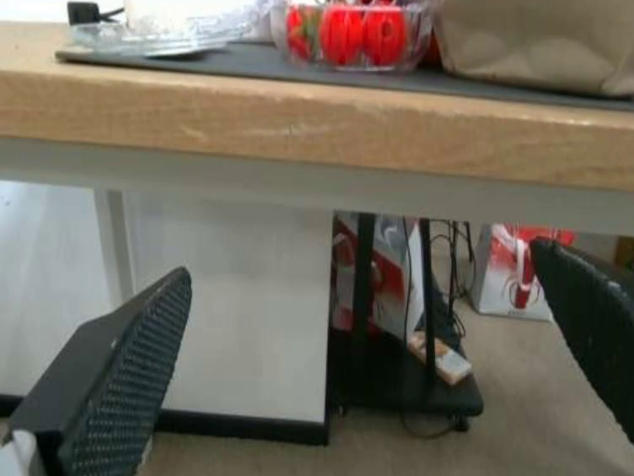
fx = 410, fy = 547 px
Question: Who's closer to the camera, the point at [496, 255] or the point at [133, 118]?
Answer: Between the point at [496, 255] and the point at [133, 118], the one more in the foreground is the point at [133, 118].

Question: the depth at the point at [565, 73]? Round it.
Answer: The point at [565, 73] appears at a camera distance of 0.21 meters.

Question: Let me know the depth of the point at [338, 391]. Round it.
Answer: The point at [338, 391] lies at roughly 1.09 meters from the camera.

Question: Estimate the camera's range to the point at [295, 411]. Round it.
Answer: The camera's distance to the point at [295, 411] comes out to 1.04 meters.

Question: i need the depth for the point at [561, 412]
Round it.
Answer: Relative to the camera, the point at [561, 412] sits at a depth of 1.19 meters.

Question: At what distance from the camera does the point at [213, 415] appear? Round it.
Answer: In camera coordinates, the point at [213, 415] has a depth of 1.04 meters.

